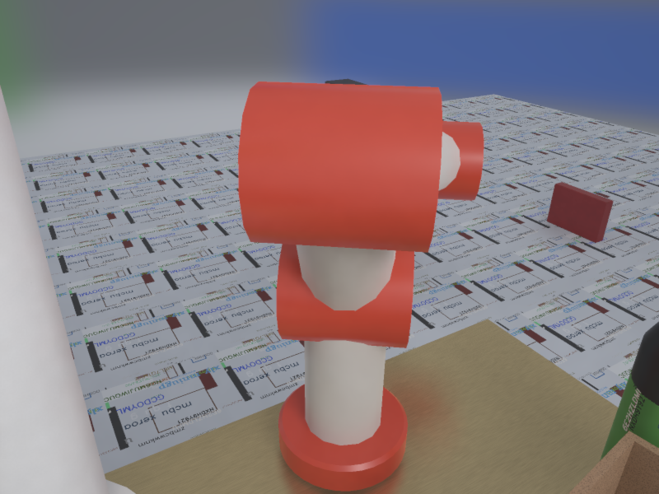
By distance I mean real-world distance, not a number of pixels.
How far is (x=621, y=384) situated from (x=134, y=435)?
63.51 inches

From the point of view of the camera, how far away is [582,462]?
0.565 meters

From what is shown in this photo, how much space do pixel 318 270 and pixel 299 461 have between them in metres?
0.234

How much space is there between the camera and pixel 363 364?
1.618 ft

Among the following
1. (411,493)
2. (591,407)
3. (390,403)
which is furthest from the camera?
(591,407)

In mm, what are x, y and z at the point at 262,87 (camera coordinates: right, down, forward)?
(-41, -97, 326)

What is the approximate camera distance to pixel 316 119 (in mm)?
304

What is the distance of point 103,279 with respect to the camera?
2.424 metres

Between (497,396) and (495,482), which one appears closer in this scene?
(495,482)

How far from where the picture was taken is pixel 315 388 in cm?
52.0

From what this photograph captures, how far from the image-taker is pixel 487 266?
257.7 cm

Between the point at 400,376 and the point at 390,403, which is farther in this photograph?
the point at 400,376

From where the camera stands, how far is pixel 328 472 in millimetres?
516

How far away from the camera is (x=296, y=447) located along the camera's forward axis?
53.4 cm

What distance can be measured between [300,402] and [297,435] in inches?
1.84

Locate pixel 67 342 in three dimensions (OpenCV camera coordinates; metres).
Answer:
(-0.128, 0.047, 0.263)

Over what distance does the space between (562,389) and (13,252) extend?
63.4 centimetres

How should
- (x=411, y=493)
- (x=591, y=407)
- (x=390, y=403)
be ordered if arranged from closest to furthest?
(x=411, y=493) < (x=390, y=403) < (x=591, y=407)

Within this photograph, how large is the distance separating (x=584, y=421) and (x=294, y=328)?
380mm

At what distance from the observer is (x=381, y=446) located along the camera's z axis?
1.759ft

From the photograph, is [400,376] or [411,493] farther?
[400,376]

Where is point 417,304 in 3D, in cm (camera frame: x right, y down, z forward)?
(37.2, 24.3, 227.8)

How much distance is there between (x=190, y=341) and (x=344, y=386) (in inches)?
64.55
